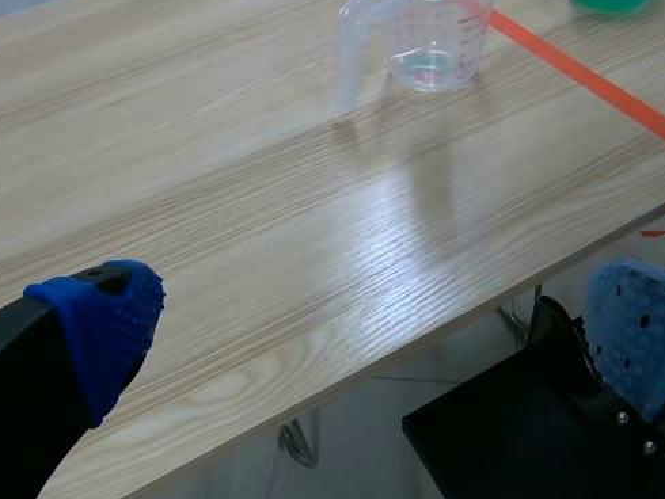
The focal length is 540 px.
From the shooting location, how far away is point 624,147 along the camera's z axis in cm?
37.7

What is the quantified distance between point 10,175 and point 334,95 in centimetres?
27.2

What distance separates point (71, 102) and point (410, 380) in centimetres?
79.8

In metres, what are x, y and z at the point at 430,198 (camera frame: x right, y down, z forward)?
(0.067, -0.035, 0.365)

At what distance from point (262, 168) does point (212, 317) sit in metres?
0.13

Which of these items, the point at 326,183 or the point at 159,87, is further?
the point at 159,87

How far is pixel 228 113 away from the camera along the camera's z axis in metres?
0.45

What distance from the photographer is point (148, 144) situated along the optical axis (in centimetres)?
43.5

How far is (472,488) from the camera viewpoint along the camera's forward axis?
46.0 centimetres

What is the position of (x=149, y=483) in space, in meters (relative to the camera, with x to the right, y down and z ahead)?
(-0.092, 0.119, 0.265)

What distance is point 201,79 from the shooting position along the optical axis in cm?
48.5

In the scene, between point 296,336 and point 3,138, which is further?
point 3,138

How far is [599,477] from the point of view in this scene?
0.45 meters

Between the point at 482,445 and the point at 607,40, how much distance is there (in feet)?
1.22

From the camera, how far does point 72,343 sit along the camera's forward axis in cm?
8.5

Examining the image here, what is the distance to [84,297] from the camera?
8.6cm

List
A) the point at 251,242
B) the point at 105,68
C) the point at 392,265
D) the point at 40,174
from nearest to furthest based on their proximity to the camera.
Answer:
1. the point at 392,265
2. the point at 251,242
3. the point at 40,174
4. the point at 105,68

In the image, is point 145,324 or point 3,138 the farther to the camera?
point 3,138

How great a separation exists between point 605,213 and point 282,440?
81.9 centimetres

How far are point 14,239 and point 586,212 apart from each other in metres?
0.40

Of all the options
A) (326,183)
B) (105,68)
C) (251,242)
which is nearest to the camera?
(251,242)

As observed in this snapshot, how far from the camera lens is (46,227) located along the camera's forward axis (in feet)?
1.27

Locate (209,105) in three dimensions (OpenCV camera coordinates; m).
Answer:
(-0.105, -0.124, 0.460)
